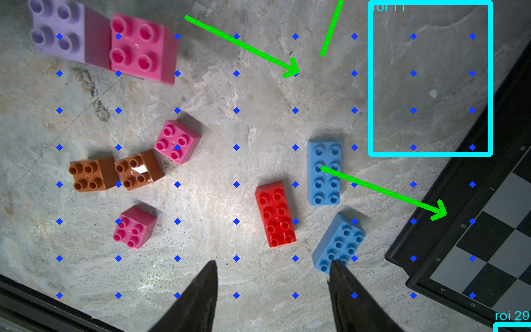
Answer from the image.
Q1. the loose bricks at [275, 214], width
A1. 31 millimetres.

